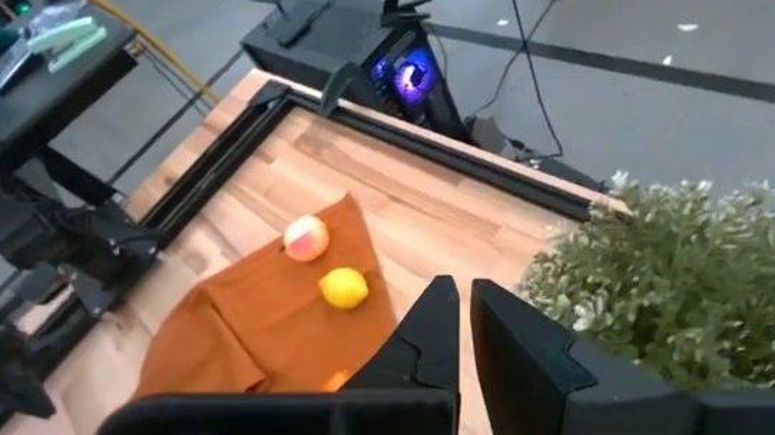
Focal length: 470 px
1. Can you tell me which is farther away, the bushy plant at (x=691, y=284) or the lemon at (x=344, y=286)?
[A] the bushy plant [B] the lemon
B
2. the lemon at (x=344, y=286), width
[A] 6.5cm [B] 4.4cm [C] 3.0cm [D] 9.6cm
B
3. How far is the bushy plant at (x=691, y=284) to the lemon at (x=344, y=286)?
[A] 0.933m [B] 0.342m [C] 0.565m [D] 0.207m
B
